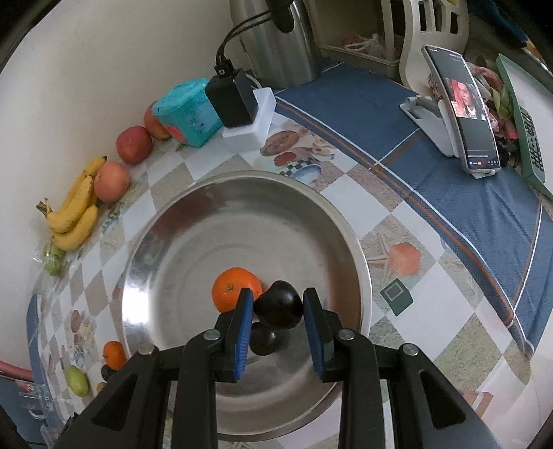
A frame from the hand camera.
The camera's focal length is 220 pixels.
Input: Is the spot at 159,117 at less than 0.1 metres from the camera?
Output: no
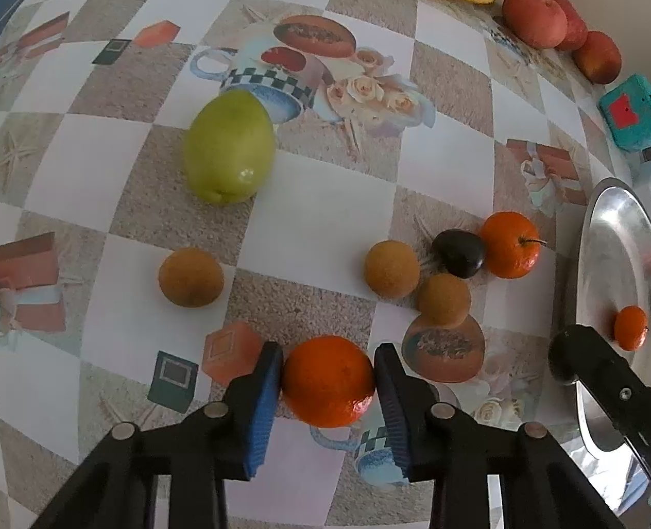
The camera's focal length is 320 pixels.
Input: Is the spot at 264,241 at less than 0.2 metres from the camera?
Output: yes
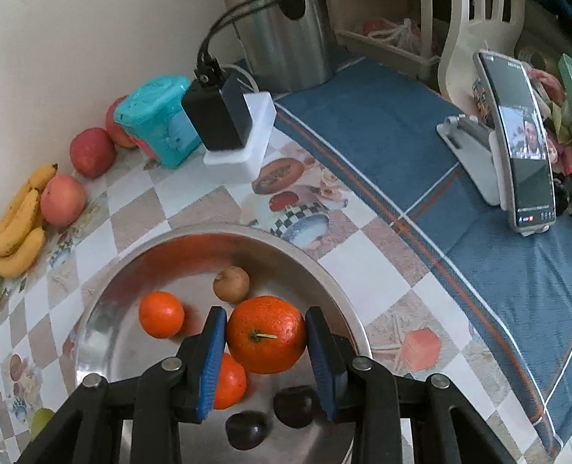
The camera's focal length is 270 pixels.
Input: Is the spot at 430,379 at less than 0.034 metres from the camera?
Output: no
